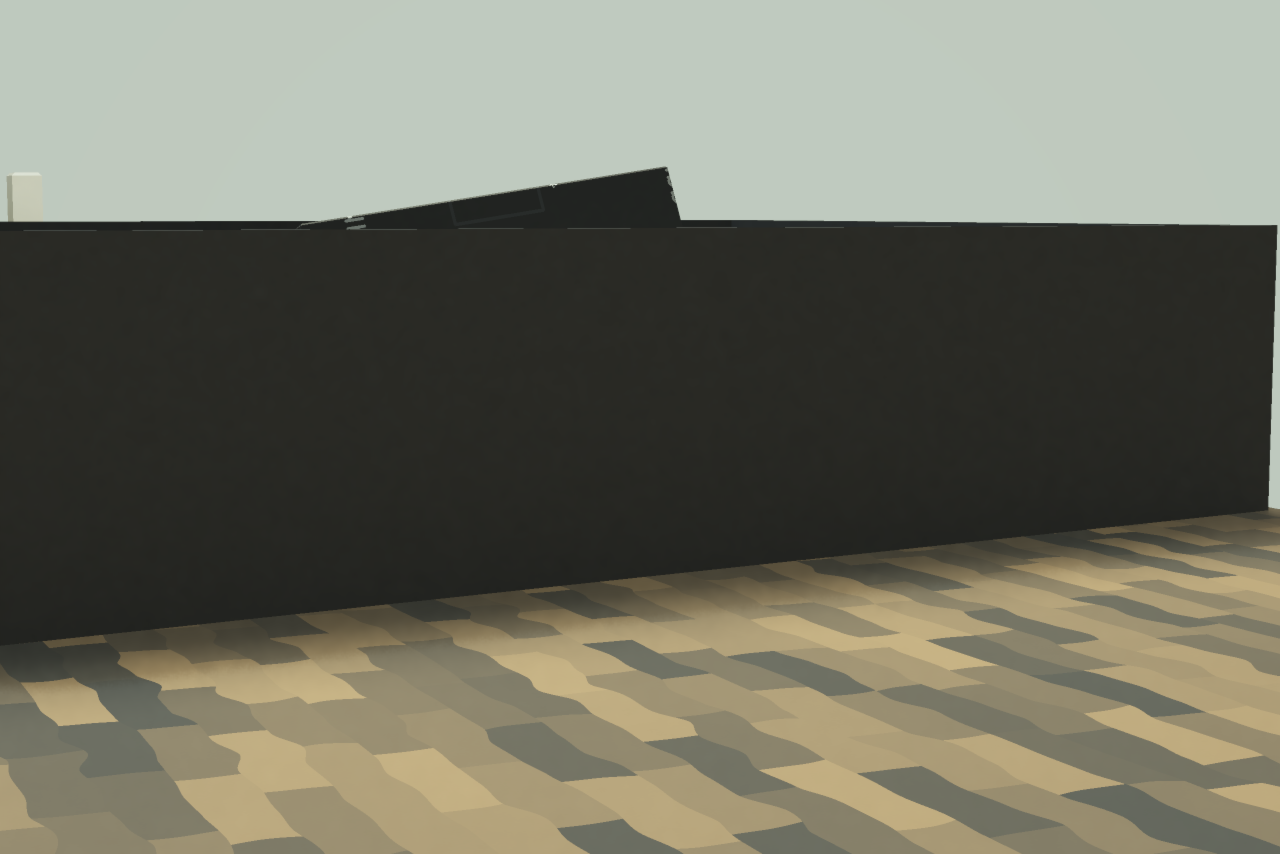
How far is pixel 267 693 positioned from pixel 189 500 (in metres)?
0.11

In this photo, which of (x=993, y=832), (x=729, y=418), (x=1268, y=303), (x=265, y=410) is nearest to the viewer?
(x=993, y=832)

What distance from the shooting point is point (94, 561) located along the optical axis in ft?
2.05

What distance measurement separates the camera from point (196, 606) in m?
0.64

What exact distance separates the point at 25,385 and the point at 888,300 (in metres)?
0.32

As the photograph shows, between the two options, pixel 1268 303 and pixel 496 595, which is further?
pixel 1268 303

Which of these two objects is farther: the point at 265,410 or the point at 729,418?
the point at 729,418

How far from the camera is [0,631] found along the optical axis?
0.61m

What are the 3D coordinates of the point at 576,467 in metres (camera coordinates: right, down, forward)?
(-0.021, 0.014, 0.710)

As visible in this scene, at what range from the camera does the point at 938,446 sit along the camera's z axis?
0.79 metres

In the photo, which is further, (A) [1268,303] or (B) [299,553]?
(A) [1268,303]

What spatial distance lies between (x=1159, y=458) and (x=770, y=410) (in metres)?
0.20

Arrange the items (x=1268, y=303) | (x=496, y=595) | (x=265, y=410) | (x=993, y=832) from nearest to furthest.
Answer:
(x=993, y=832)
(x=265, y=410)
(x=496, y=595)
(x=1268, y=303)

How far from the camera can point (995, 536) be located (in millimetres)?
811

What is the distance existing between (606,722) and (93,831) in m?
0.14

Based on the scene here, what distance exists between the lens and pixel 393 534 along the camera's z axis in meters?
0.68

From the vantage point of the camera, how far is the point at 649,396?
72.3 cm

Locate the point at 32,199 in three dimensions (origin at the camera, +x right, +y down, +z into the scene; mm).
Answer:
(-808, -303, 2803)

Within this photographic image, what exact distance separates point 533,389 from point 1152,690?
23.6cm

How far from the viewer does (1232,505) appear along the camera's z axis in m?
0.88

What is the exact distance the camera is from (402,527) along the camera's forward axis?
2.223ft

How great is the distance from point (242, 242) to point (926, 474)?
283mm

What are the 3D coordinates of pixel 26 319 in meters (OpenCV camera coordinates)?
(-0.177, -0.031, 0.608)
